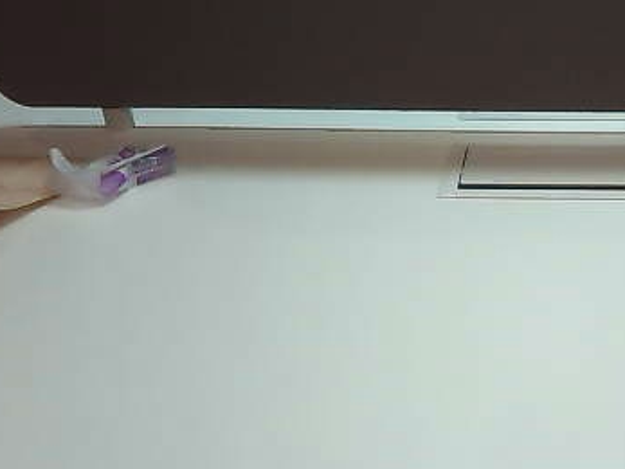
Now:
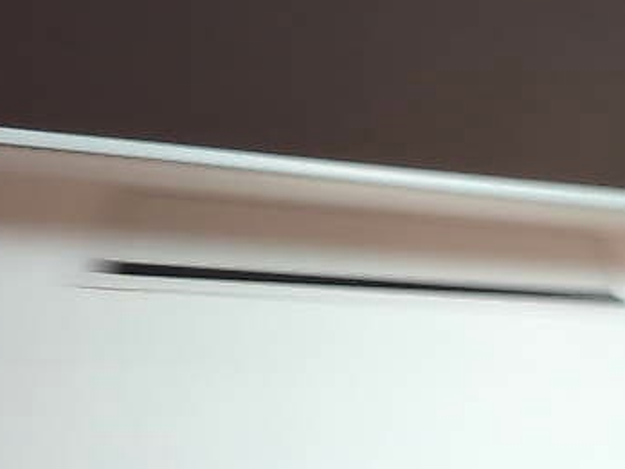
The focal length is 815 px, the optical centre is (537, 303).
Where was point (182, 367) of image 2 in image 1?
[528, 235]
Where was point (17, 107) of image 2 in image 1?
[379, 90]
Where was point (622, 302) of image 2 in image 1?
out of view
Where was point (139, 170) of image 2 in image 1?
[471, 136]
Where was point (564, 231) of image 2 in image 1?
out of view
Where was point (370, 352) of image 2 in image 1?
out of view
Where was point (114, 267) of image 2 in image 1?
[462, 185]
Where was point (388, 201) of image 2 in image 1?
out of view
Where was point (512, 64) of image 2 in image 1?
out of view
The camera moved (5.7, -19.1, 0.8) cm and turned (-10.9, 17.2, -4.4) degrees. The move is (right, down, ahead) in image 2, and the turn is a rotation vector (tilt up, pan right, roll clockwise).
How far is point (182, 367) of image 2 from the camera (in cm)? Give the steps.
Same point in image 1: (528, 235)
Lens distortion: small
Without the rotation = (528, 235) rotated by (10.9, -17.2, 4.4) degrees = (282, 55)
Parallax in y = 55 − 367 = -312 px
Pixels from centre = 55 − 303 = -248 px
Depth = (focal length × move down − pixels from centre × move ahead) / parallax = (815 × (-19.1) − (-248) × 0.8) / (-312) = (-15566.5 − (-198.4)) / (-312) = -15368.1 / (-312) = 49.3 cm
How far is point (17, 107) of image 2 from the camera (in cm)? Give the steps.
Same point in image 1: (379, 90)
Lens distortion: small
Without the rotation = (379, 90) rotated by (10.9, -17.2, 4.4) degrees = (103, -149)
Parallax in y = -149 − 107 = -256 px
Pixels from centre = -149 − 303 = -452 px
Depth = (focal length × move down − pixels from centre × move ahead) / parallax = (815 × (-19.1) − (-452) × 0.8) / (-256) = (-15566.5 − (-361.6)) / (-256) = -15204.9 / (-256) = 59.4 cm
